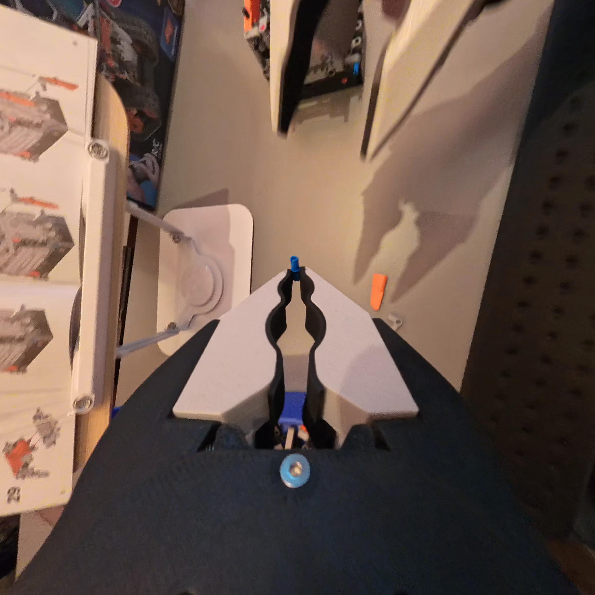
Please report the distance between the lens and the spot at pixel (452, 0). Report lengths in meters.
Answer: 0.071 meters.
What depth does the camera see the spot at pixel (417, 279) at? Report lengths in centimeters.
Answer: 26.9 centimeters.
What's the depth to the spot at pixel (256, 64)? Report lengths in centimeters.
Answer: 33.4 centimeters.
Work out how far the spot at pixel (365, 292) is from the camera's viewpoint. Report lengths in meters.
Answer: 0.288 meters.
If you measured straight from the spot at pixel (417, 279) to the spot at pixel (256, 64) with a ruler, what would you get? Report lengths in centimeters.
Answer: 35.1 centimeters.
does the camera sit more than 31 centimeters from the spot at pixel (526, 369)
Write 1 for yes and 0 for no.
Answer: 0
